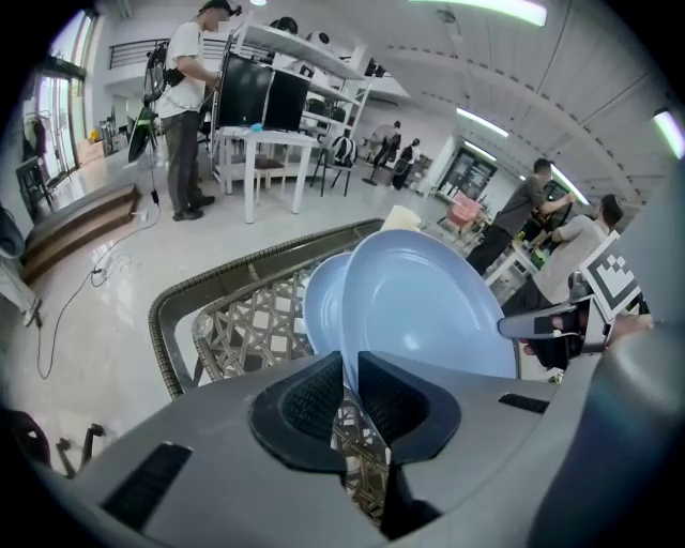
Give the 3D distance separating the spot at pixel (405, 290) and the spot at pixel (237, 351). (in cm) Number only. 21.0
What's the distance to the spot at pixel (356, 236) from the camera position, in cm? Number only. 42.0
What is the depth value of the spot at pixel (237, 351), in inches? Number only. 6.3
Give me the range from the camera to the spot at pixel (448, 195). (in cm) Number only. 224.6
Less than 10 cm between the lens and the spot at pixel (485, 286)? nope
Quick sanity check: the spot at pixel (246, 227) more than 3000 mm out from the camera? nope
